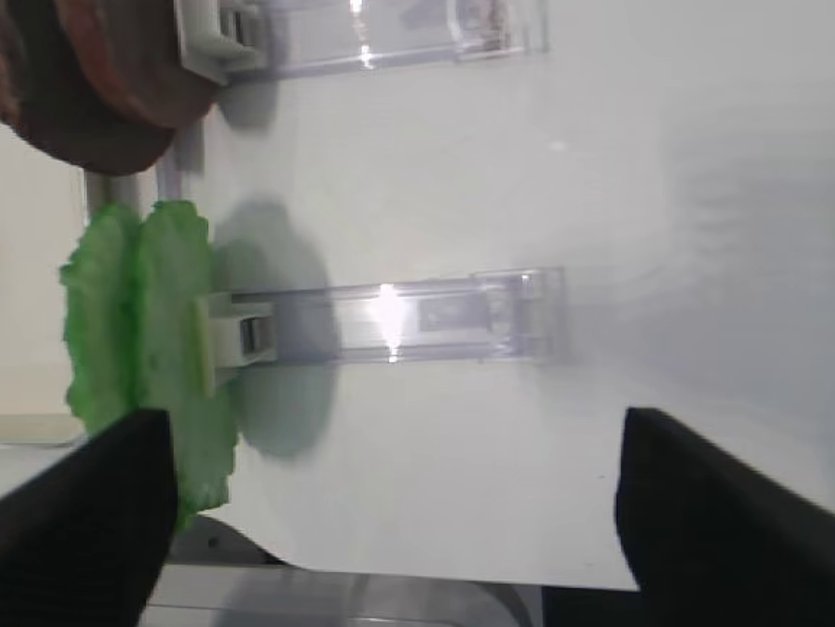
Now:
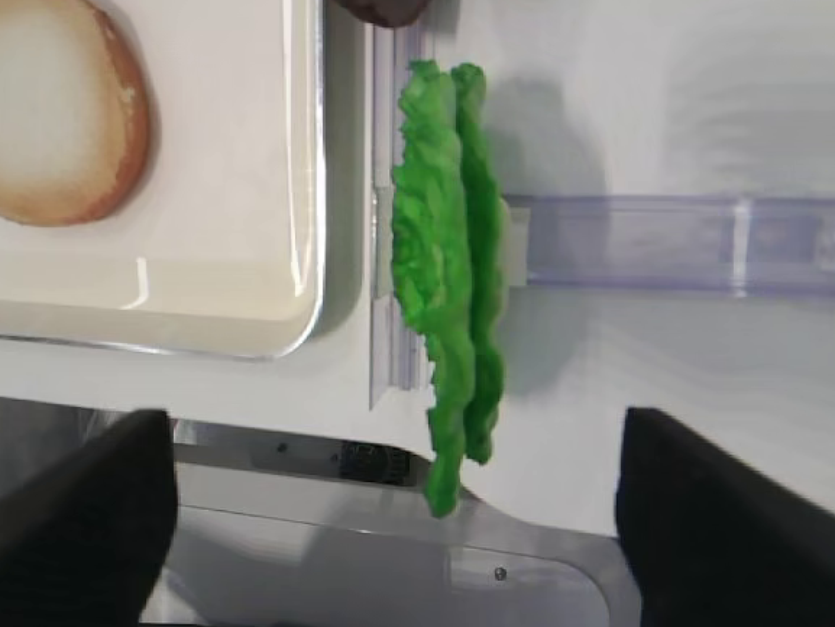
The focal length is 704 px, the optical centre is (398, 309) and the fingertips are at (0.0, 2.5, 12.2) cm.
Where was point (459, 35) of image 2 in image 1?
[206, 173]
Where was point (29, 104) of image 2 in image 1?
out of view
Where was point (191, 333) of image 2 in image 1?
[15, 429]
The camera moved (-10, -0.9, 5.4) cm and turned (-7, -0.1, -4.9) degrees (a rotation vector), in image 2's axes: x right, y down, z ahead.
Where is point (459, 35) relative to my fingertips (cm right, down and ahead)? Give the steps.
Match in image 1: (206, 173)
Lens distortion: small
Corrected for the turn = (206, 173) rotated by (7, 0.1, 4.9) degrees = (217, 65)
Parallax in x = 217 − 459 = -242 px
Pixels from centre = 217 − 398 = -181 px
Depth = (focal length × move right − pixels from centre × move ahead) / parallax = (704 × (-10) − (-181) × 5.4) / (-242) = (-7040 − (-977.4)) / (-242) = -6062.6 / (-242) = 25.1 cm
Right of the camera = (x − centre x) × depth / focal length = (459 − 398) × 25.1 / 704 = 2.2 cm
Down from the camera = (y − centre y) × depth / focal length = (35 − 309) × 25.1 / 704 = -9.8 cm
From the fingertips = (right, down, depth) − fingertips = (2.2, -9.8, 25.1) − (0.0, 2.5, 12.2) = (2.2, -12.3, 12.9) cm
Is that point where the fingertips would close? no
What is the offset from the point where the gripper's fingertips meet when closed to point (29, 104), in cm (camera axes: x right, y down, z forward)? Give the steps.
Match in image 1: out of view, so can't triangulate
Depth ≈ 28.2 cm
Right of the camera ≈ -14.6 cm
Down from the camera ≈ -8.1 cm
From the fingertips = (right, down, depth) − fingertips = (-14.6, -8.1, 28.2) − (0.0, 2.5, 12.2) = (-14.6, -10.6, 16.0) cm
Is that point where the fingertips would close? no
